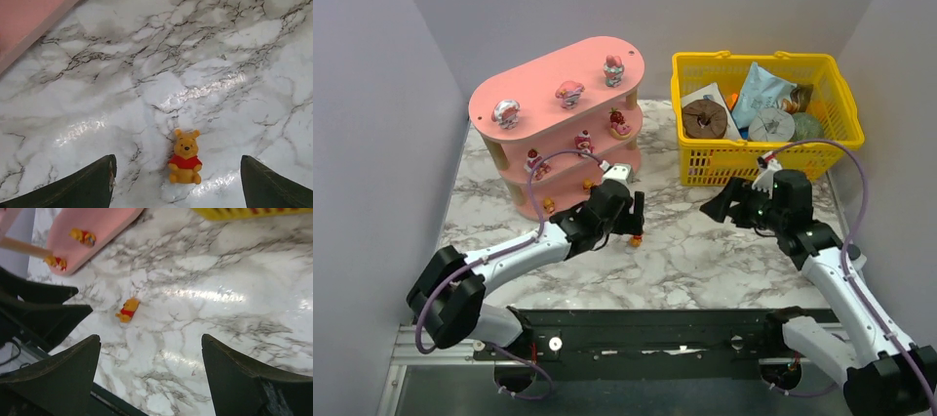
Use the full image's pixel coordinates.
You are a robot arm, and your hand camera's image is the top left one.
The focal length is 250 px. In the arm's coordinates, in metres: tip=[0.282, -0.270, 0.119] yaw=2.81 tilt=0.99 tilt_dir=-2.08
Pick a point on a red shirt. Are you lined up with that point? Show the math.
Red shirt: pixel (185, 157)
Spot straight below the gripper: (156, 158)
Offset right in the image ≈ 0.025 m
Offset up in the image ≈ 0.000 m
Image right, in the arm's axes = (cos(yaw), sin(yaw)) = (cos(2.81), sin(2.81)) = (-0.946, 0.326)
Image up, in the arm's axes = (-sin(yaw), cos(yaw)) = (-0.326, -0.946)
Move = offset right × image right + offset up × image up = 0.025 × (-0.946, 0.326) + 0.000 × (-0.326, -0.946) = (-0.024, 0.008) m
Goal = tip + move = (0.282, -0.270) + (-0.024, 0.008) = (0.258, -0.262) m
Distance to move = √((-0.024)² + 0.008²) = 0.025 m
Lined up (within 0.02 m)? 0.025 ≥ 0.02, so no
